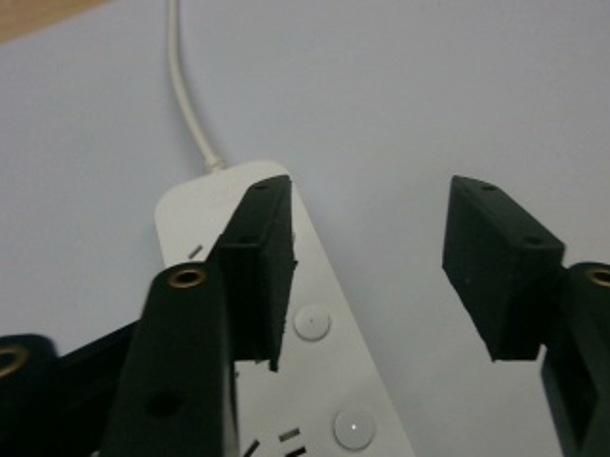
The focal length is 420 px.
- the spot at (380, 254) camera depth (centimetres): 21.6
- the spot at (576, 357) camera depth (centimetres): 6.7
- the spot at (569, 179) camera depth (centimetres): 22.9
- the spot at (143, 52) camera depth (centimetres): 30.9
- the spot at (492, 73) camera depth (centimetres): 27.8
- the spot at (317, 79) camera depth (centimetres): 28.7
- the spot at (325, 31) depth (centimetres): 31.3
